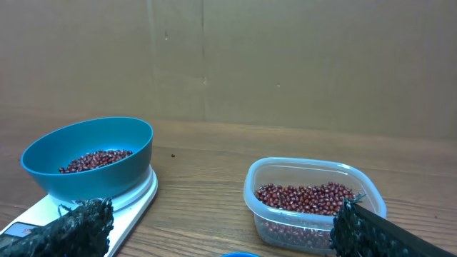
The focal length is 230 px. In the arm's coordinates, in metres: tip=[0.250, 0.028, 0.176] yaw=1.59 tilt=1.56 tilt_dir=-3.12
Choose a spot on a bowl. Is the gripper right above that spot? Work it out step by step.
Bowl: at (111, 133)
Spot straight below the gripper: below the picture
Error right in the picture ≈ -0.206 m
Error up in the picture ≈ 0.293 m
Picture right, in the arm's axes = (cos(yaw), sin(yaw)) = (cos(1.59), sin(1.59)) = (-0.019, 1.000)
Picture up, in the arm's axes = (-sin(yaw), cos(yaw)) = (-1.000, -0.019)
Move = error right × picture right + error up × picture up = -0.206 × (-0.019, 1.000) + 0.293 × (-1.000, -0.019) = (-0.289, -0.212) m
Target = tip + move = (0.250, 0.028) + (-0.289, -0.212) = (-0.039, -0.184) m
Distance to move = √((-0.289)² + (-0.212)²) = 0.358 m
Lined up (within 0.02 m)? 0.358 ≥ 0.02, so no
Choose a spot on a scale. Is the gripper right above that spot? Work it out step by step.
Scale: at (131, 203)
Spot straight below the gripper: below the picture
Error right in the picture ≈ -0.134 m
Error up in the picture ≈ 0.174 m
Picture right, in the arm's axes = (cos(yaw), sin(yaw)) = (cos(1.59), sin(1.59)) = (-0.019, 1.000)
Picture up, in the arm's axes = (-sin(yaw), cos(yaw)) = (-1.000, -0.019)
Move = error right × picture right + error up × picture up = -0.134 × (-0.019, 1.000) + 0.174 × (-1.000, -0.019) = (-0.171, -0.137) m
Target = tip + move = (0.250, 0.028) + (-0.171, -0.137) = (0.079, -0.109) m
Distance to move = √((-0.171)² + (-0.137)²) = 0.219 m
Lined up (within 0.02 m)? 0.219 ≥ 0.02, so no
